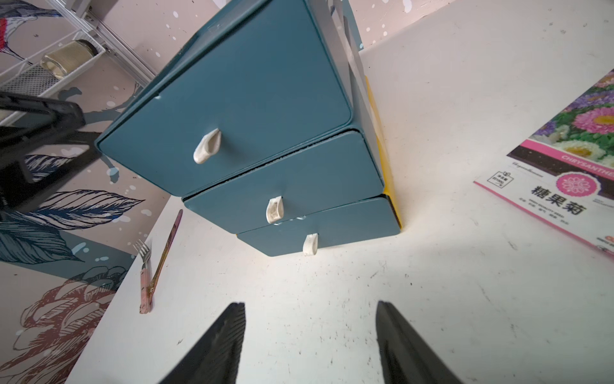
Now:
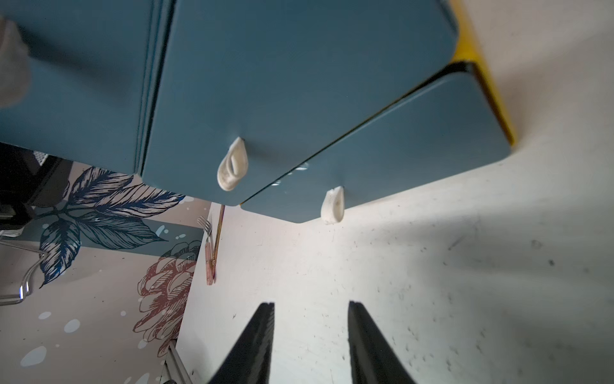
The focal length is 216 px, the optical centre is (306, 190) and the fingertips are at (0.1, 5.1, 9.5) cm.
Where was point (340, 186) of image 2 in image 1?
[316, 233]
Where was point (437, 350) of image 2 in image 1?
[361, 334]
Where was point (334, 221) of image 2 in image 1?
[311, 254]
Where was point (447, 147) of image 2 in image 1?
[375, 223]
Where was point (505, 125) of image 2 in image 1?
[399, 219]
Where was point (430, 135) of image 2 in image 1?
[369, 217]
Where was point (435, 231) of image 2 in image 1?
[365, 267]
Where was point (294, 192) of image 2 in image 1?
[286, 232]
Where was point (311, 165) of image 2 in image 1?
[306, 218]
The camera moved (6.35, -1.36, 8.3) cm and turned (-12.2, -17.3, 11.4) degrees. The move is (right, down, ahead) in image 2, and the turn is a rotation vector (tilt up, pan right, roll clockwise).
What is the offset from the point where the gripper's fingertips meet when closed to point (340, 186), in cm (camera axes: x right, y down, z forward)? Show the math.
Match in image 1: (316, 233)
Lens distortion: small
Corrected for the turn = (316, 233) rotated by (12.2, 17.3, -11.4) degrees = (388, 178)
Disparity in x = 388 − 340 = 48 px
Pixels from centre = 388 − 306 = 82 px
Depth = (focal length × move right − pixels from centre × move ahead) / disparity = (216 × 6.35 − 82 × 8.3) / 48 = (1371.6 − 680.6) / 48 = 691 / 48 = 14.4 cm
Right of the camera = (x − centre x) × depth / focal length = (340 − 306) × 14.4 / 216 = 2.3 cm
Down from the camera = (y − centre y) × depth / focal length = (186 − 190) × 14.4 / 216 = -0.3 cm
From the fingertips = (right, down, depth) − fingertips = (2.3, -0.3, 14.4) − (0.1, 5.1, 9.5) = (2.2, -5.4, 4.9) cm
Between the fingers? no
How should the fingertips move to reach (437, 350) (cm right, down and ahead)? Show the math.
Match in image 1: (361, 334)
Lens distortion: small
Corrected for the turn = (361, 334) rotated by (12.2, 17.3, -11.4) degrees = (453, 270)
Disparity in y = 270 − 350 = -80 px
Pixels from centre = 270 − 190 = 80 px
Depth = (focal length × move down − pixels from centre × move ahead) / disparity = (216 × (-1.36) − 80 × 8.3) / (-80) = (-293.76 − 664) / (-80) = -957.76 / (-80) = 12.0 cm
Right of the camera ≈ 7.3 cm
Down from the camera ≈ 8.3 cm
From the fingertips = (right, down, depth) − fingertips = (7.3, 8.3, 12.0) − (0.1, 5.1, 9.5) = (7.2, 3.2, 2.5) cm
Between the fingers? no
